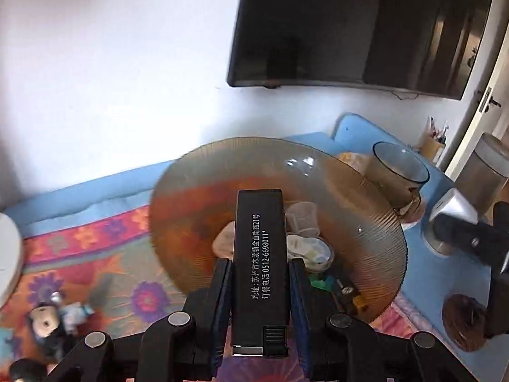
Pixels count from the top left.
Using depth, how far is the black lighter seen at (260, 250) from the plug seen at (453, 205)?
A. 13.4 cm
B. 22.4 cm
=> A
Depth of the black lighter from the viewer?
A. 17.4 cm
B. 12.0 cm
=> B
need width of the black lighter
A. 4.8 cm
B. 2.3 cm
C. 1.1 cm
D. 0.5 cm
=> B
How far off is the plug from whoever took this picture?
A. 15.2 cm
B. 8.5 cm
=> A
